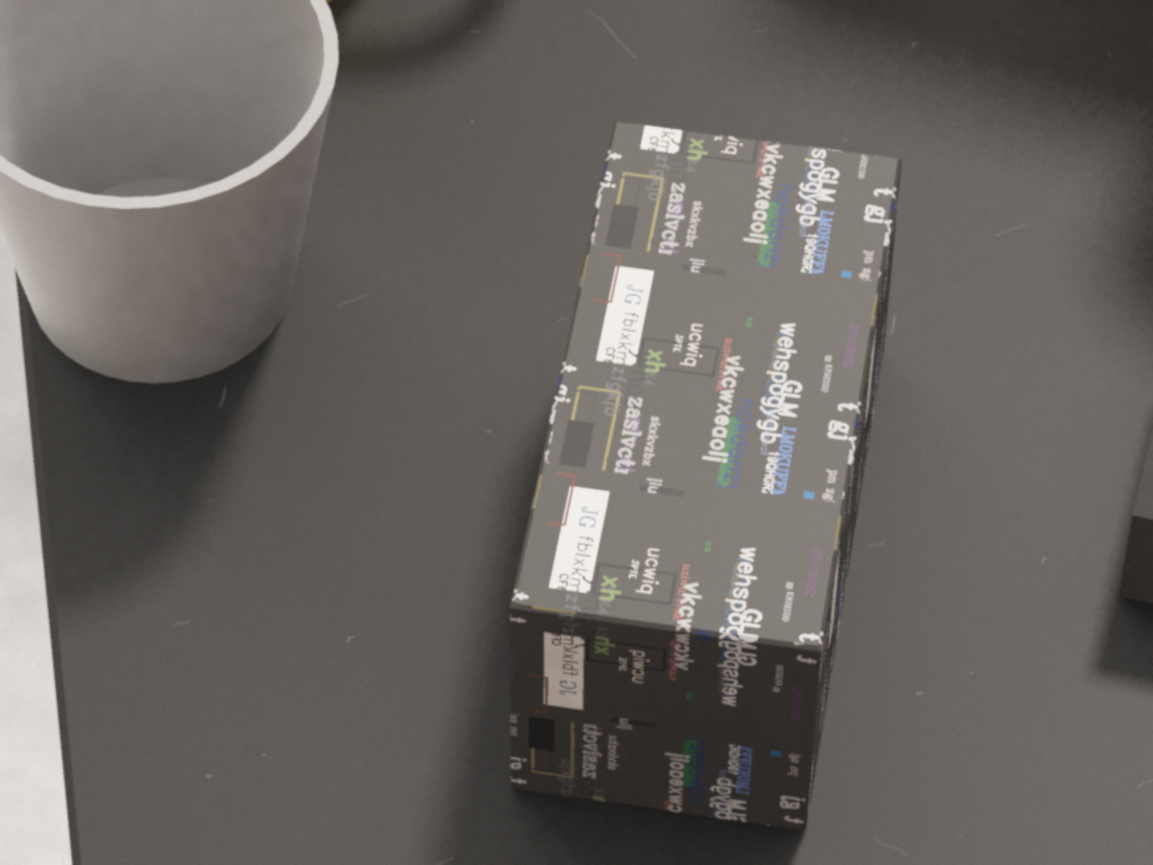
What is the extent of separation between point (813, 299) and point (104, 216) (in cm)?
15.0

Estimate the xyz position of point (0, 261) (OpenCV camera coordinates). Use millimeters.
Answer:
(-270, -80, 2253)

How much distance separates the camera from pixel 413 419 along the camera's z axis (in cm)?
107.0

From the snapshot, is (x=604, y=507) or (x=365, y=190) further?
(x=365, y=190)

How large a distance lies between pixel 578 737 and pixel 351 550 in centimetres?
8.5

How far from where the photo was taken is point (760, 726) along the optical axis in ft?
3.204

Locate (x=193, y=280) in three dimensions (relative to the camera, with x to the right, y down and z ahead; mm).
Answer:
(-83, -33, 1038)

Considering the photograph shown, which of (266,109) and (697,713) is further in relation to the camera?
(266,109)

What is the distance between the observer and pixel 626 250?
39.90 inches

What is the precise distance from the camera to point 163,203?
1009mm

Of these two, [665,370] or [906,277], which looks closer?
[665,370]

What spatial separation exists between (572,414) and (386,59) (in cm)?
17.6

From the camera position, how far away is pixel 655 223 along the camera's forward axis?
3.340 ft

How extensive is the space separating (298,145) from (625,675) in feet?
0.456

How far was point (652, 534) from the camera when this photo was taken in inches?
38.13

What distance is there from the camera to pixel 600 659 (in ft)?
3.174

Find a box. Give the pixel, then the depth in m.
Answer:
(702, 477), 0.977 m

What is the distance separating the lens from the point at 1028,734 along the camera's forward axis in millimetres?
1020
